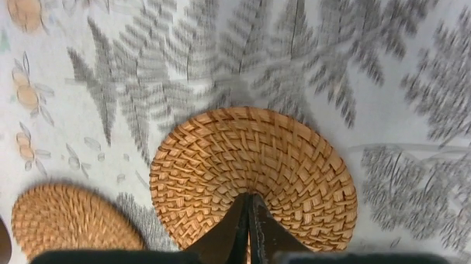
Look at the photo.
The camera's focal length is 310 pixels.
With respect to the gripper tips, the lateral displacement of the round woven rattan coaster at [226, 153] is 1 cm left.
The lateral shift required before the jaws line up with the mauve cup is 17 cm left.
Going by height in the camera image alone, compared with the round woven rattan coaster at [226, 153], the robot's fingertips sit lower.
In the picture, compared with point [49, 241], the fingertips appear higher.
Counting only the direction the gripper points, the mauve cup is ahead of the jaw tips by 1 cm.
